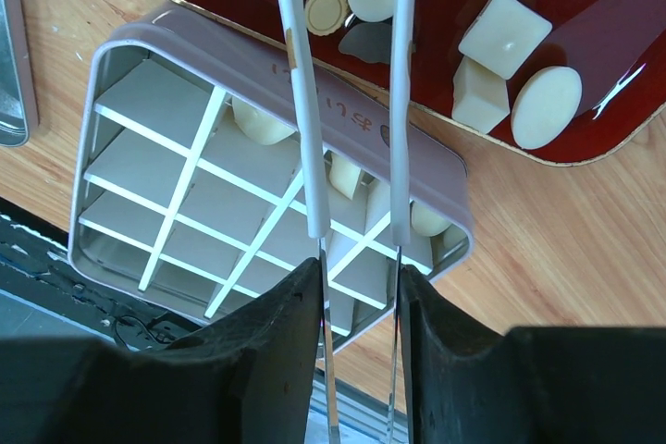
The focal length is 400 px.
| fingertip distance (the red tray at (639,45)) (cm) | 15.9 |
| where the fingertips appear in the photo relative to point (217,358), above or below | above |
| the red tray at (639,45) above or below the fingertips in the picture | above |
